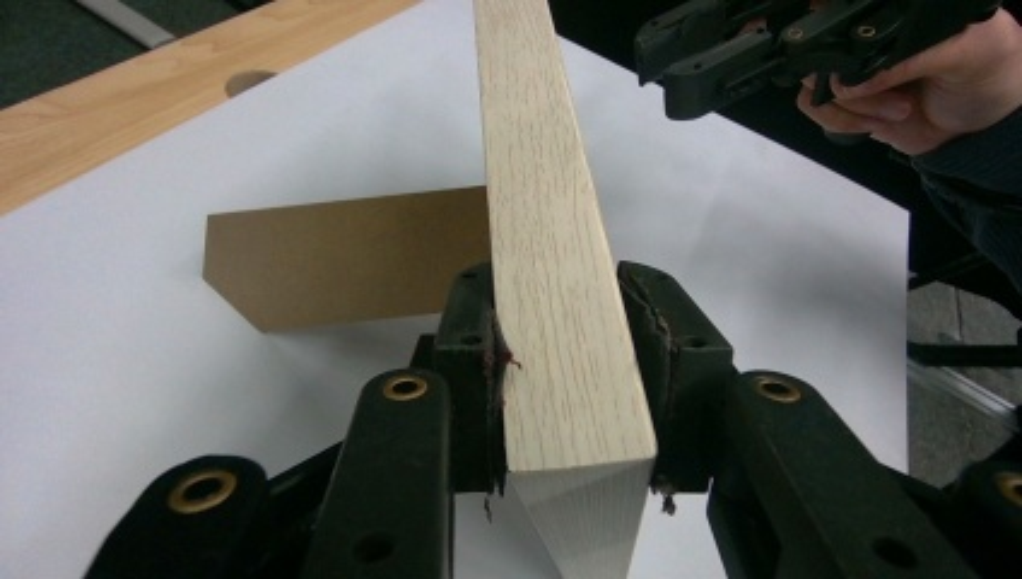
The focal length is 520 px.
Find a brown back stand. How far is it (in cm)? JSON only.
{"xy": [338, 256], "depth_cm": 23.4}
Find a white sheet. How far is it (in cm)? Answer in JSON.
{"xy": [148, 389], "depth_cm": 23.4}
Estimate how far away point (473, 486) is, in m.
0.082
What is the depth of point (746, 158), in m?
0.466
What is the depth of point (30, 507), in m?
0.199
